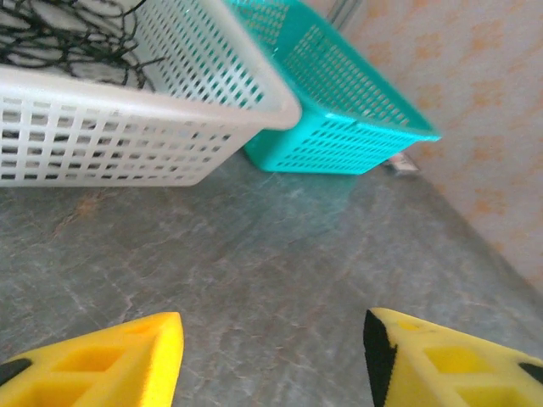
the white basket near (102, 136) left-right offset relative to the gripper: 4 inches to the left
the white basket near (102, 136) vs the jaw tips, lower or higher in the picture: higher
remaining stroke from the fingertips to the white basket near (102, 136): 4 inches
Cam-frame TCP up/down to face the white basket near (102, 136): up
